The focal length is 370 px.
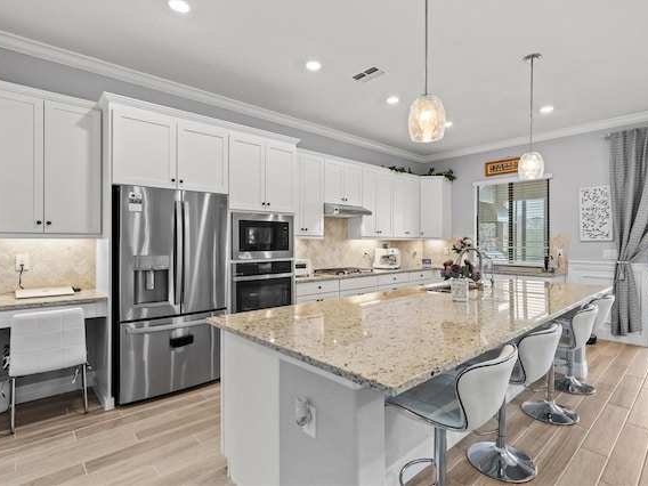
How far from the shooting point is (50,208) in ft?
9.66

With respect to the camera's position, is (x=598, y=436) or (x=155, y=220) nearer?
(x=598, y=436)

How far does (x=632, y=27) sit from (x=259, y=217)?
341 cm

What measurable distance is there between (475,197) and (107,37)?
531 centimetres

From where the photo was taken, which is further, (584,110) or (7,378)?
(584,110)

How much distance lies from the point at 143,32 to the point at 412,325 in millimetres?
2862

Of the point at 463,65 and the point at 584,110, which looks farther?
the point at 584,110

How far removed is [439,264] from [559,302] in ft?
12.9

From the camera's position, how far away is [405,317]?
2040 millimetres

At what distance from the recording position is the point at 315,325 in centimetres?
185

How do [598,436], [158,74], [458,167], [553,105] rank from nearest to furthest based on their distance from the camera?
1. [598,436]
2. [158,74]
3. [553,105]
4. [458,167]

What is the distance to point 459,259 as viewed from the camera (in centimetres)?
270

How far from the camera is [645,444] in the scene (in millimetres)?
2322

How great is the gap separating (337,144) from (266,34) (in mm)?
2647

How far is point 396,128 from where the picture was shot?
5079 millimetres

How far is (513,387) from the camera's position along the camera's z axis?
297cm

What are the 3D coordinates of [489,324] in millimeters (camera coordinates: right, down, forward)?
(850, 418, 1853)

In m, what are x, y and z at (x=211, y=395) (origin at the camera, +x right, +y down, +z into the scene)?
(-0.97, 1.32, 3.22)

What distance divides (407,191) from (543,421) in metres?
3.97

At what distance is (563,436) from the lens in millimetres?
2437

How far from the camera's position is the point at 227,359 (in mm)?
2012

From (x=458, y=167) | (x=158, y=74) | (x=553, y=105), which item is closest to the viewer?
(x=158, y=74)

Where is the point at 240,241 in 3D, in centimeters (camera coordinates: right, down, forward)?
(-82, -2, 363)
